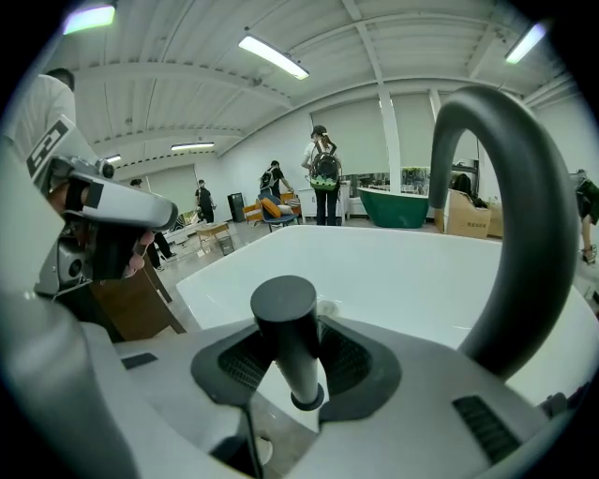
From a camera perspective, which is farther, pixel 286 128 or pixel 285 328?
pixel 286 128

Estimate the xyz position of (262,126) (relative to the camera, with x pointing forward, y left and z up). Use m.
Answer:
(3.015, 0.945, 2.889)

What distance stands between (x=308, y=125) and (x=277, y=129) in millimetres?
899

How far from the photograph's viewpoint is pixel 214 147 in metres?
3.898

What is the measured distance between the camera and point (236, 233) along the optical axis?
3.275 meters

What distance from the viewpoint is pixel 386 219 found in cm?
205.6

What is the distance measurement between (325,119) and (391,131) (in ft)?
4.530

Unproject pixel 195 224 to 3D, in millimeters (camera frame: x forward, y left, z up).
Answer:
(4166, 3514, 535)

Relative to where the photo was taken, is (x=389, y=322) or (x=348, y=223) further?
(x=348, y=223)

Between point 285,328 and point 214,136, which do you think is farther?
point 214,136

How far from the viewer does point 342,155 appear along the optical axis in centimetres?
271.1

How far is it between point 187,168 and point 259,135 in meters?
2.613

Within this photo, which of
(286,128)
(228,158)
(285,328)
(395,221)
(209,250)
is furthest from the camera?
(228,158)

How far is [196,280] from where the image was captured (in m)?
0.439

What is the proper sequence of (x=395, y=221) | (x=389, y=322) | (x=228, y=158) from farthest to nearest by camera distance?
1. (x=228, y=158)
2. (x=395, y=221)
3. (x=389, y=322)

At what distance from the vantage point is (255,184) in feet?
13.646

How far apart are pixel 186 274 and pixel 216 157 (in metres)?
4.511

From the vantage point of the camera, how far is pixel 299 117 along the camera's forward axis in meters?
2.711

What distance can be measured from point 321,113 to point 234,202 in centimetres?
358.1

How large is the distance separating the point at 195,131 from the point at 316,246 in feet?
12.990

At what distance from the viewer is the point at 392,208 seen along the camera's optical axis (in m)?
1.922

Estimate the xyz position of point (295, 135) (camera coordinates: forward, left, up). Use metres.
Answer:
(2.949, 0.089, 2.468)

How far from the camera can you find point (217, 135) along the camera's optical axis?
9.342 feet
